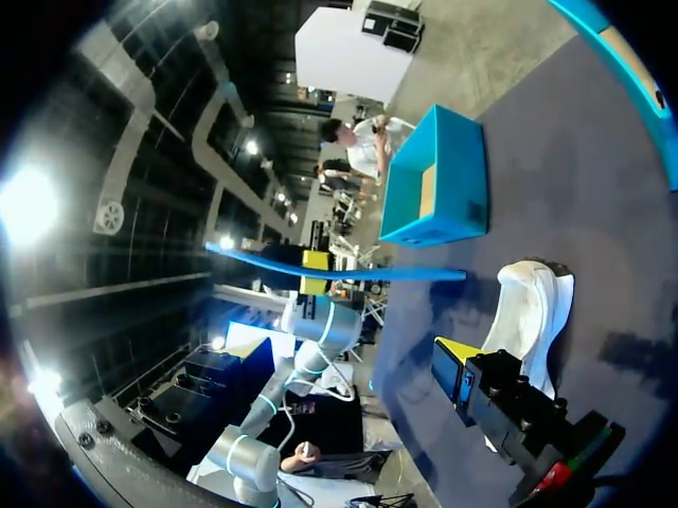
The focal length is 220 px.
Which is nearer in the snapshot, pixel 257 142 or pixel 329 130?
pixel 329 130

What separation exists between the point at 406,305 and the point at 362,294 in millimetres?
2149

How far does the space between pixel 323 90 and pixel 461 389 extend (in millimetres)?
7402

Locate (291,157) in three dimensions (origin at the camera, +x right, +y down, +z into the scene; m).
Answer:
(-2.212, -3.681, 7.145)

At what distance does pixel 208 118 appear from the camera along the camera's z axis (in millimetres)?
3929

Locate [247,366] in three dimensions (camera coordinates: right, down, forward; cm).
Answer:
(-4.5, 4.5, 8.0)

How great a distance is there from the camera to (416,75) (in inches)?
124.32

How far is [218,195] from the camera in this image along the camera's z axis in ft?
18.232

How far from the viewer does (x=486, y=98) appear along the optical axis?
4.317ft

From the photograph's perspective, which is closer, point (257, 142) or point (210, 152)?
point (210, 152)

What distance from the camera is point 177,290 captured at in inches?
179.11

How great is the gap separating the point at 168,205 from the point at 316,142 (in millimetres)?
5143

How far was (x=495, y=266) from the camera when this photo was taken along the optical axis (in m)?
0.376

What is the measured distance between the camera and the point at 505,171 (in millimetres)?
358

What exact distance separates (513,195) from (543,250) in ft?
0.447

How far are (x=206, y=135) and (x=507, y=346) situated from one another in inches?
258.75

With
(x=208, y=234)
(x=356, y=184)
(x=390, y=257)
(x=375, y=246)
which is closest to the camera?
(x=390, y=257)

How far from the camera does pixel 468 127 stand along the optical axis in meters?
0.422

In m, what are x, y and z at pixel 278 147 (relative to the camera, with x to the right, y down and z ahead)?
(-2.725, -4.053, 6.967)

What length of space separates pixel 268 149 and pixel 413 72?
5650mm

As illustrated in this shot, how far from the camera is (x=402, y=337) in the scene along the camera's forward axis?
75.9cm

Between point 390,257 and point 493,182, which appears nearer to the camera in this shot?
point 493,182

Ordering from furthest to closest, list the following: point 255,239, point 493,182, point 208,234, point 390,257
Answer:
point 255,239 → point 208,234 → point 390,257 → point 493,182
